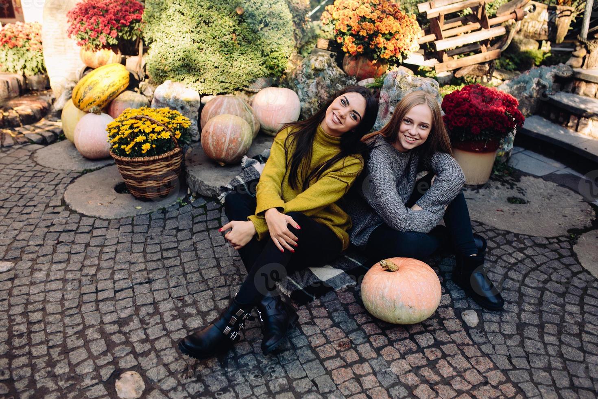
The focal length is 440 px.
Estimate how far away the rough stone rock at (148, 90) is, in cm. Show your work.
Edge pixels: (138, 84), (153, 98)
Real size: about 27.2 cm
Size in the image = sqrt((153 - 138)^2 + (98 - 84)^2) = 21 px
Distance = focal length * real size / size in the image = 440 * 27.2 / 21 = 569.9 cm
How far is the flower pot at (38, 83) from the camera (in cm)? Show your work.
Edge pixels: (25, 82), (48, 82)
Real size: about 37.1 cm
Size in the image = 48 - 25 = 23 px
Distance = focal length * real size / size in the image = 440 * 37.1 / 23 = 709.7 cm
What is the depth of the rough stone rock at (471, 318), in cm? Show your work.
Edge pixels: (471, 309), (471, 327)
Real size: about 12.1 cm
Size in the image = 327 - 309 = 18 px
Distance = focal length * real size / size in the image = 440 * 12.1 / 18 = 295.8 cm
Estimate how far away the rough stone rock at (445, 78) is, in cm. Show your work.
Edge pixels: (435, 76), (453, 76)
Real size: about 26.3 cm
Size in the image = 453 - 435 = 18 px
Distance = focal length * real size / size in the image = 440 * 26.3 / 18 = 642.9 cm
